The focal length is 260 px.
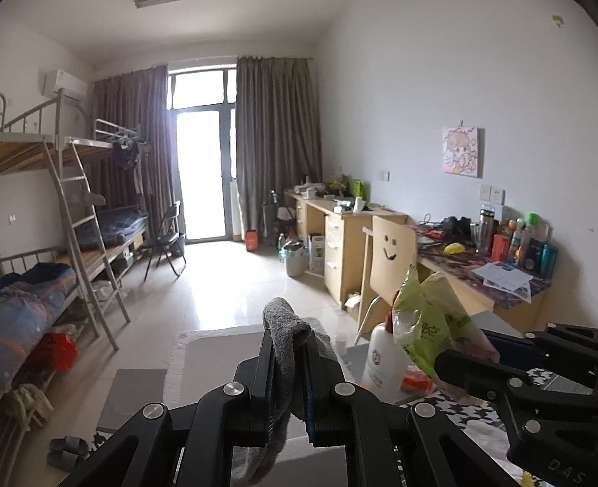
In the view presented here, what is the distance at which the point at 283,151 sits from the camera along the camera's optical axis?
3.384m

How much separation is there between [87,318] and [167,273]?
114.0 centimetres

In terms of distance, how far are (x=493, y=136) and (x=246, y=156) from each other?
2872 millimetres

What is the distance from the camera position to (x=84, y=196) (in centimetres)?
133.8

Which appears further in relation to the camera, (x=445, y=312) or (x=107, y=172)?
(x=107, y=172)

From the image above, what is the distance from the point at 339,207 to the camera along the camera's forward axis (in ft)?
5.871

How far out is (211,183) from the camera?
3416 millimetres

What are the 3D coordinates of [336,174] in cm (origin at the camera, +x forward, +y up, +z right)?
(305.8, 82.5, 45.5)

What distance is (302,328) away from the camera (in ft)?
0.312

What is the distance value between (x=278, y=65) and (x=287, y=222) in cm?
223.6

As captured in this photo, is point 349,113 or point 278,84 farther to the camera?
point 278,84

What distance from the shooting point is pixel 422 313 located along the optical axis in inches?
4.40

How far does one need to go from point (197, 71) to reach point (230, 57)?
1.600 ft

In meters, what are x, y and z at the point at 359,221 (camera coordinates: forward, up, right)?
(1.723, 0.148, 0.400)

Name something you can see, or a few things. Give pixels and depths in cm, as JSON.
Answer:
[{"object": "bag", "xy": [426, 323], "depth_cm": 10.9}, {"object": "grey sock", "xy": [283, 336], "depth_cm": 9.1}, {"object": "white foam box", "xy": [204, 357], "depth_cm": 23.8}]

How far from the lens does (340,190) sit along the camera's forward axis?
271.3 centimetres

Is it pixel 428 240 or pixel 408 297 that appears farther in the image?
pixel 428 240

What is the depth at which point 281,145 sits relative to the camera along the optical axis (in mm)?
3353
